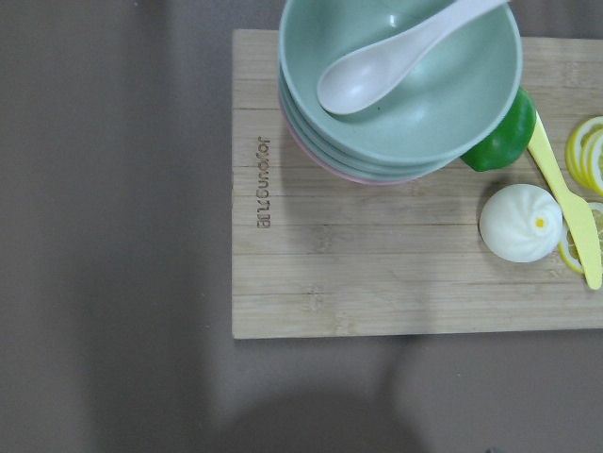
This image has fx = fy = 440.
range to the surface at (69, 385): 33.5 cm
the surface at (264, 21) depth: 35.2 cm
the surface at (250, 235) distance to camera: 33.2 cm
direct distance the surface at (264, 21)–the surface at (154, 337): 26.6 cm
